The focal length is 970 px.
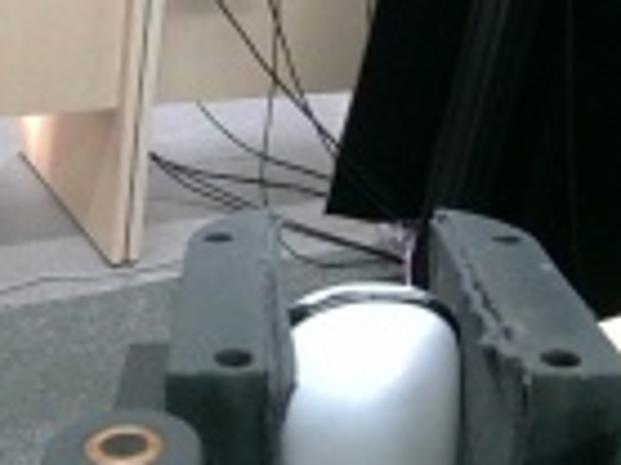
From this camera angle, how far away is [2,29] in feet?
5.04

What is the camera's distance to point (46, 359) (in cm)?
159.1

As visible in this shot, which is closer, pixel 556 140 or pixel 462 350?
pixel 462 350

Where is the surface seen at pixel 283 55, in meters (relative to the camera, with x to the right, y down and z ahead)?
(-0.051, -0.326, 1.787)

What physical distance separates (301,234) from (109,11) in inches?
26.18

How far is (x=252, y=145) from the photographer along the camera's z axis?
96.20 inches

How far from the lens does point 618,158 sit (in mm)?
1515

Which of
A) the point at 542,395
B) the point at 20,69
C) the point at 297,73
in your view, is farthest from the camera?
the point at 297,73

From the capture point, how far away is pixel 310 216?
6.995 ft

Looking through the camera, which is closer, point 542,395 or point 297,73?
point 542,395

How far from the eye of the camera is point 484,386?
0.08m

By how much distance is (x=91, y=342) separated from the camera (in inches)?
65.02

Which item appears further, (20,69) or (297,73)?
(297,73)

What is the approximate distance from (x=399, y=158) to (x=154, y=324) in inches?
20.70

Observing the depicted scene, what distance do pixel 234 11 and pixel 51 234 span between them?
0.61 metres

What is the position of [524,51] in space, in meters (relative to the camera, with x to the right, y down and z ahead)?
(0.340, -0.289, 1.555)

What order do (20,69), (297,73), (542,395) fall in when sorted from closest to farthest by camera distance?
(542,395) → (20,69) → (297,73)

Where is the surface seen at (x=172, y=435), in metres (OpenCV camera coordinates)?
(-0.010, 0.015, 0.071)

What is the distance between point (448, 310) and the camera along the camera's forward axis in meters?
0.09

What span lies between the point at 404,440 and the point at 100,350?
5.289 ft

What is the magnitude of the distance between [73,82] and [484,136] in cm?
70.8

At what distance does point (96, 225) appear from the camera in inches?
76.20
